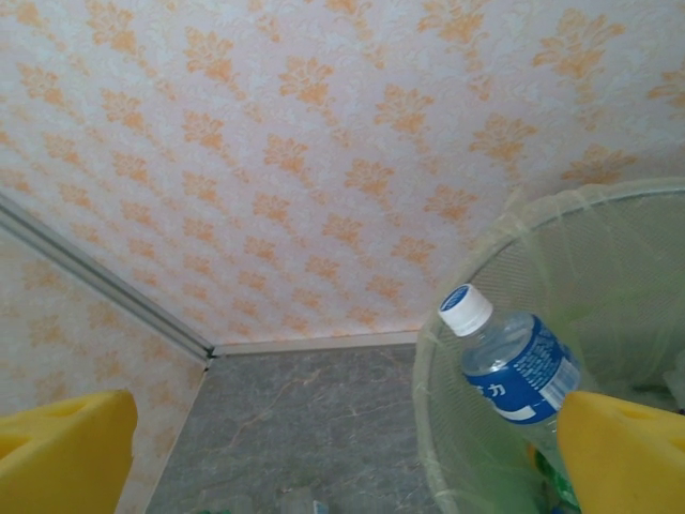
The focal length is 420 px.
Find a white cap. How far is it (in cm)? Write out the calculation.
Position in the image: (465, 310)
Edges: (449, 294), (481, 326)
Size in the image = √((481 − 449)² + (326 − 294)²) = 45 px
Real size ≈ 2.9 cm
Distance from the camera = focal length × real size / size in the image = 420 × 2.9 / 45 = 27.1 cm
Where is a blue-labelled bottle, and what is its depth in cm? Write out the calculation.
Position in the image: (515, 361)
Edges: (490, 403), (556, 337)
Size in the image = √((556 − 490)² + (403 − 337)²) = 93 px
Real size ≈ 6.1 cm
Distance from the camera = focal length × real size / size in the image = 420 × 6.1 / 93 = 27.5 cm
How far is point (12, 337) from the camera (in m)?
0.647
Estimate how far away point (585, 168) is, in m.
0.389
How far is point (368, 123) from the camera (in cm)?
40.7
